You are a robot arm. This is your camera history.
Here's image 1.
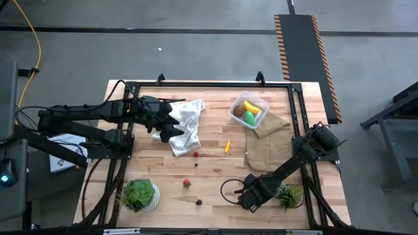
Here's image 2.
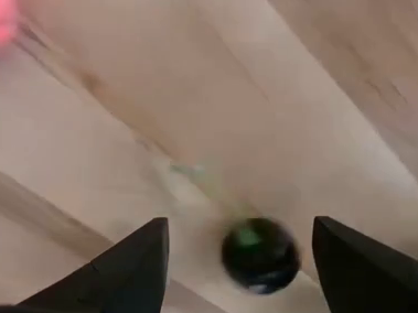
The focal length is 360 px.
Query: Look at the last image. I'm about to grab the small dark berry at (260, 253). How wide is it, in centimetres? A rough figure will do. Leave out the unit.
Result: 3
